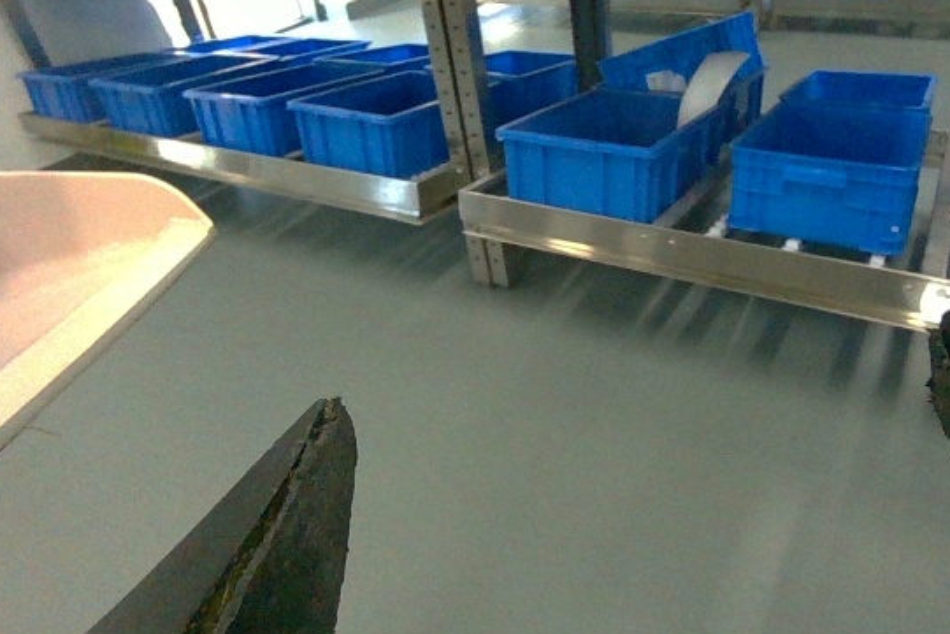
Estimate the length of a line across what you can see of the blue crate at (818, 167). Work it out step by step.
Physical span ≈ 31.9 cm
Edges: (733, 152), (918, 186)
Span in the image = √((918 - 733)² + (186 - 152)²) = 188 px
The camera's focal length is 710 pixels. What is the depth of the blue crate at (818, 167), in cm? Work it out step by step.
Distance from the camera = focal length · physical span / span in the image = 710 · 31.9 / 188 = 120.5 cm
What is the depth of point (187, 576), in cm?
6.7
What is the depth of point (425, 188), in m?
1.668
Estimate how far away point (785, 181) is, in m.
1.296
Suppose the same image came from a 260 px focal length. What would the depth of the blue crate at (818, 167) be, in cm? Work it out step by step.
Distance from the camera = focal length · physical span / span in the image = 260 · 31.9 / 188 = 44.1 cm
